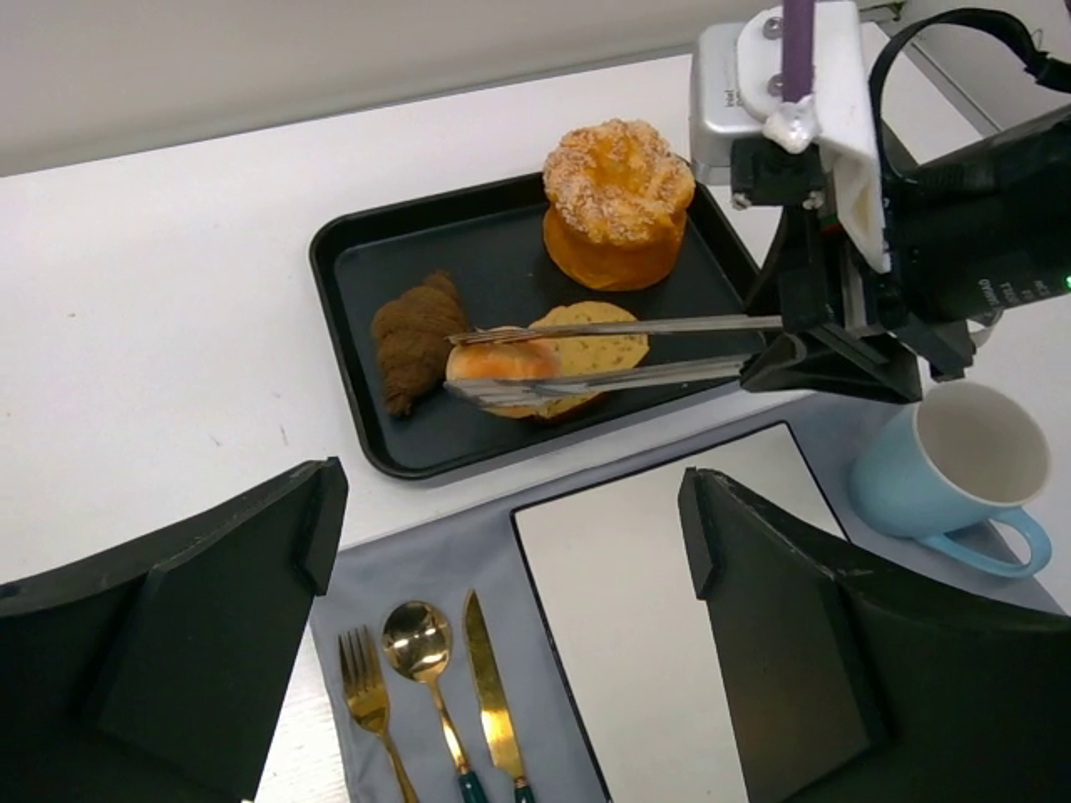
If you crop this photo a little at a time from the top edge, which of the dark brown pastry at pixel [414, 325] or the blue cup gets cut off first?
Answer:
The dark brown pastry
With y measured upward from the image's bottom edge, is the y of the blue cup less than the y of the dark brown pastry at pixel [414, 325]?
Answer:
Yes
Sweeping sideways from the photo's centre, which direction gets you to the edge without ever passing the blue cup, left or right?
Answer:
Left
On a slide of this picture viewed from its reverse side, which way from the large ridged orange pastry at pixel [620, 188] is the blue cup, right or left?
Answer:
Left
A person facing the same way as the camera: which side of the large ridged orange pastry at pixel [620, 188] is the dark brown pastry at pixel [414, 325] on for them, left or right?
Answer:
Left
